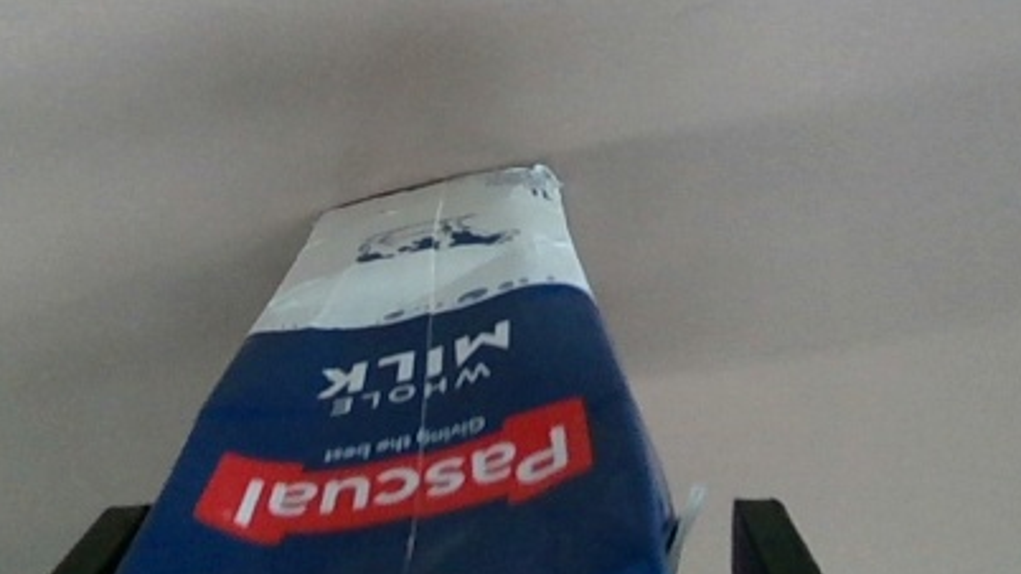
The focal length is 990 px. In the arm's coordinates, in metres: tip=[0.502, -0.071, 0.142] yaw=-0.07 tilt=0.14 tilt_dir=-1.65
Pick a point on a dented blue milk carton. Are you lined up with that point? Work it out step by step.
Dented blue milk carton: pixel (400, 557)
Where the gripper would land: (471, 243)
Error right in the image ~ -0.003 m
Error up in the image ~ 0.025 m, after correcting for the viewing angle (in raw pixels, the point is below the landing spot)
Image right, in the arm's axes = (cos(yaw), sin(yaw)) = (cos(-0.07), sin(-0.07)) = (0.998, -0.070)
Image up, in the arm's axes = (-sin(yaw), cos(yaw)) = (0.070, 0.998)
Move = error right * image right + error up * image up = -0.003 * (0.998, -0.070) + 0.025 * (0.070, 0.998) = (-0.001, 0.025) m
Target = tip + move = (0.502, -0.071) + (-0.001, 0.025) = (0.501, -0.046) m
Distance to move = sqrt((-0.001)**2 + 0.025**2) = 0.025 m
Lined up (within 0.02 m)? 0.025 >= 0.02, so no
